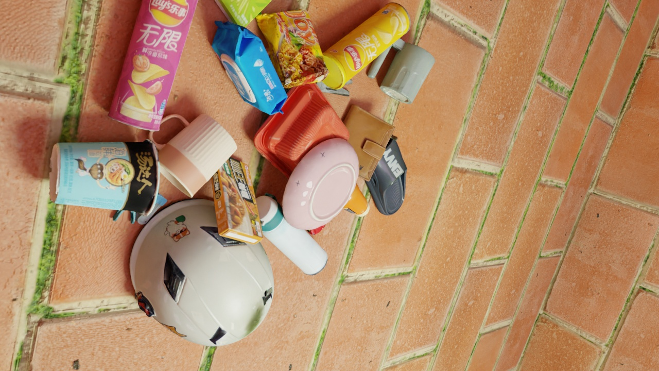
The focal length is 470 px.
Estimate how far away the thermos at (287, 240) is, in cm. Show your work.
Edge pixels: (256, 198), (325, 266)
True span across the line of sight ~ 19.4 cm
Span in the image = sqrt((325 - 256)**2 + (266 - 198)**2) = 97 px
Distance = focal length * true span / span in the image = 470 * 19.4 / 97 = 94.0 cm
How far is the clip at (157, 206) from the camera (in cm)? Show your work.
Edge pixels: (163, 196), (137, 222)
True span across the line of sight ~ 5.8 cm
Span in the image = sqrt((163 - 137)**2 + (222 - 196)**2) = 37 px
Distance = focal length * true span / span in the image = 470 * 5.8 / 37 = 73.7 cm
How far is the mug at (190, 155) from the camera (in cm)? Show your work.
Edge pixels: (213, 118), (162, 175)
True span across the line of sight ~ 11.8 cm
Span in the image = sqrt((213 - 162)**2 + (175 - 118)**2) = 76 px
Distance = focal length * true span / span in the image = 470 * 11.8 / 76 = 73.0 cm
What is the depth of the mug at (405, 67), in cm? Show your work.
Edge pixels: (415, 44), (387, 94)
True span across the line of sight ~ 12.2 cm
Span in the image = sqrt((415 - 387)**2 + (94 - 44)**2) = 57 px
Distance = focal length * true span / span in the image = 470 * 12.2 / 57 = 100.6 cm
